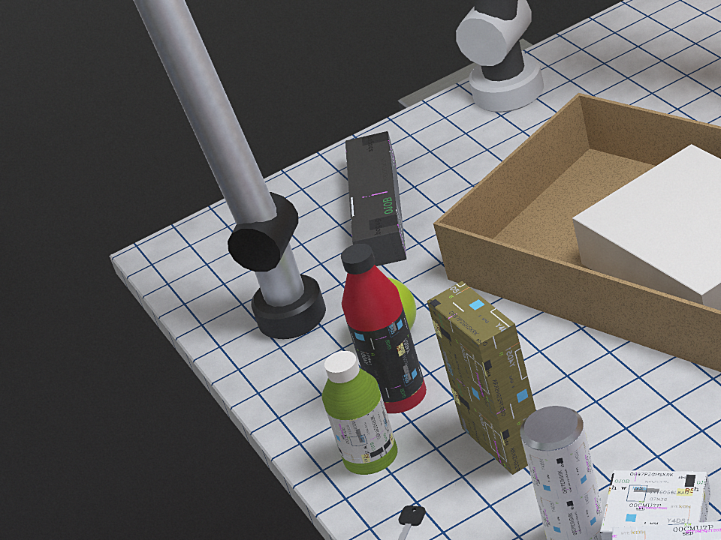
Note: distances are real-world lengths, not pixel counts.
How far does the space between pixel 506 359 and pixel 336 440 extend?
0.677 ft

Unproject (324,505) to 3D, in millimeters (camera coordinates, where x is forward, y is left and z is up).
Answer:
(1646, 34, -220)

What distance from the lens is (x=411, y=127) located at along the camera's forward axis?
83.85 inches

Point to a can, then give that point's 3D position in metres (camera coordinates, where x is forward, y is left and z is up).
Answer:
(562, 474), at (1.459, -0.167, -0.169)

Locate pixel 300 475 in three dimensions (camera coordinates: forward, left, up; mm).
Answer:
(1686, 58, -197)

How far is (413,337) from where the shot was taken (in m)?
1.810

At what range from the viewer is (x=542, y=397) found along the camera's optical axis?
5.548 feet

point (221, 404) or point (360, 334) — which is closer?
point (360, 334)

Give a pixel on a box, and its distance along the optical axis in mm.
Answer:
(655, 499), 1515 mm

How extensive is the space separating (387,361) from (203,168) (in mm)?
2376

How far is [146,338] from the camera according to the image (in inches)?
139.54

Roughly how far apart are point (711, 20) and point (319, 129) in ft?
6.344

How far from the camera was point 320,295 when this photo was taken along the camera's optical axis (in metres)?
1.861

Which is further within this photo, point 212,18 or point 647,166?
point 212,18

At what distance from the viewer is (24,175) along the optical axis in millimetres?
4174

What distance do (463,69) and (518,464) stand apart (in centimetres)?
214.5

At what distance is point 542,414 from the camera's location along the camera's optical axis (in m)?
1.473

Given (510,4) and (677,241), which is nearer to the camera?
(677,241)

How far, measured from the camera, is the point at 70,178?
4.113 m
